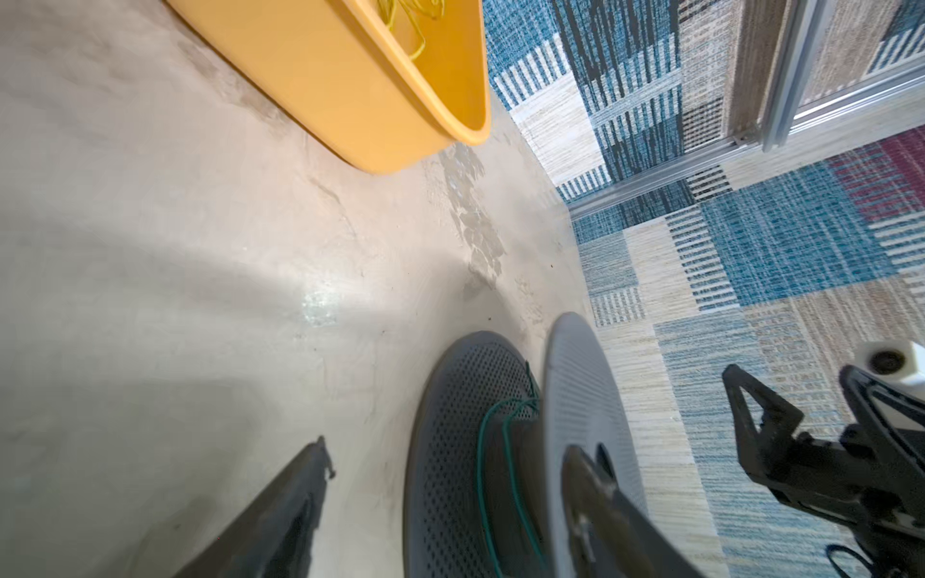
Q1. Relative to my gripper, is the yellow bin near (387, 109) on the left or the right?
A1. Left.

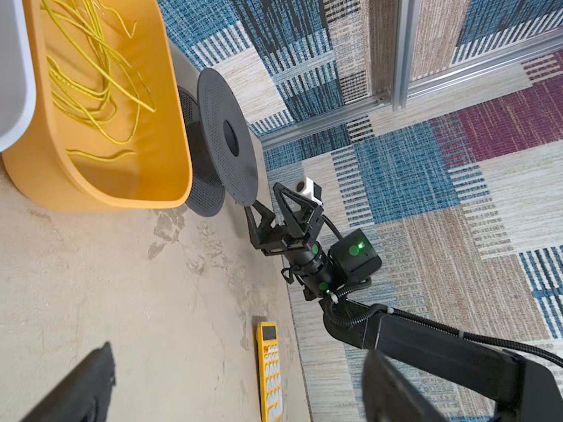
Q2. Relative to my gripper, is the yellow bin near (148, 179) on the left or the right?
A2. Left.

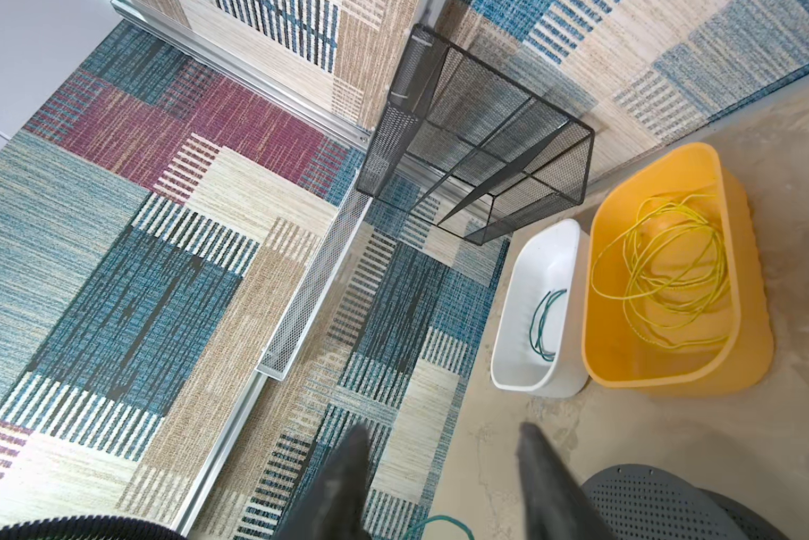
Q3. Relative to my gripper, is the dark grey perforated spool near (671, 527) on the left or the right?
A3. Right.

